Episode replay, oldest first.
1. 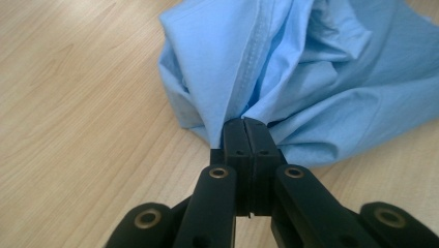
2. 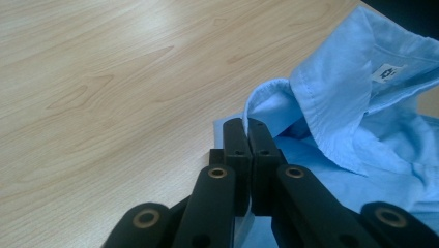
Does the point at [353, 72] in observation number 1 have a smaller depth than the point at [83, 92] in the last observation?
Yes.
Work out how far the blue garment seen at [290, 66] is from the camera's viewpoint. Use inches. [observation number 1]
4.6
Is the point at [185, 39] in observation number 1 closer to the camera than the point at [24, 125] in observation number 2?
Yes.
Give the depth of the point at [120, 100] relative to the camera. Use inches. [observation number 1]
8.1
